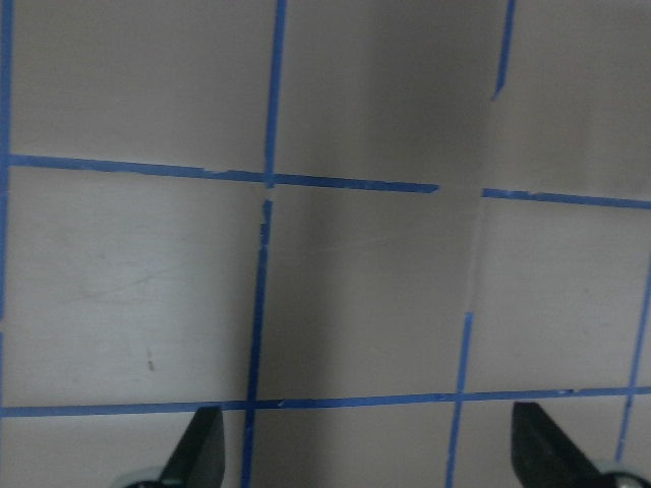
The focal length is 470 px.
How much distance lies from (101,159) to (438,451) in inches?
19.15

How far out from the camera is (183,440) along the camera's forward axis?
12.4cm

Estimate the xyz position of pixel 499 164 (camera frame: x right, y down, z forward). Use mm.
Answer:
(192, -91, 527)

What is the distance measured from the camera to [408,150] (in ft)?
1.649

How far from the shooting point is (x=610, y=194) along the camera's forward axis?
56.3 centimetres

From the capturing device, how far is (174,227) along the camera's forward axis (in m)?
0.462

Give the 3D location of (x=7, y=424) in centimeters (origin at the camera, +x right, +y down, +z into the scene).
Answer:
(-30.8, 17.2, 45.0)

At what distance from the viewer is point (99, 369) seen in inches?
18.20

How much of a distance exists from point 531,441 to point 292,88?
40.9 centimetres

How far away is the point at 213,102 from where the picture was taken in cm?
45.5

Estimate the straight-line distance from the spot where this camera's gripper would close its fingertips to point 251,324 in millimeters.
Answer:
343

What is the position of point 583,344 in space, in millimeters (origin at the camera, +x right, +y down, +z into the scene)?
(315, 122, 582)

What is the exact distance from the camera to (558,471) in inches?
4.53

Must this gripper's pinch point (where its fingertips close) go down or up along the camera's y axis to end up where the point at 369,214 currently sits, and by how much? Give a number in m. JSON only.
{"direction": "up", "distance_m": 0.091}

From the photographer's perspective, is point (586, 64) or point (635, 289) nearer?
point (586, 64)

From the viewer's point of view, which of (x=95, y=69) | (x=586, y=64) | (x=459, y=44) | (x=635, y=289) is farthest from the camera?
(x=635, y=289)

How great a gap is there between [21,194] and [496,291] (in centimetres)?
50.0

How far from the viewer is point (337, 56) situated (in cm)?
47.4

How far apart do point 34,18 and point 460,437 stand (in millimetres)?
617

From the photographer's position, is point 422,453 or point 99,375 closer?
point 99,375

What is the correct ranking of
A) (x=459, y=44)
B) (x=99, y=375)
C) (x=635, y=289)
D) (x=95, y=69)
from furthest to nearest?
(x=635, y=289) > (x=459, y=44) > (x=99, y=375) > (x=95, y=69)

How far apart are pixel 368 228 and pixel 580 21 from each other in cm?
33.3

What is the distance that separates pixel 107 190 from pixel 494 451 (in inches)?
20.74

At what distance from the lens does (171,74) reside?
17.51 inches

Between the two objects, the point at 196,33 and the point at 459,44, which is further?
the point at 459,44

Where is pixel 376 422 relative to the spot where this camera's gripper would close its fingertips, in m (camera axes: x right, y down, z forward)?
(0.043, 0.143, 0.374)

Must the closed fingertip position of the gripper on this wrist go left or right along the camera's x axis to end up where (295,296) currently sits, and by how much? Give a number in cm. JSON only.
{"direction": "left", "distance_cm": 4.7}
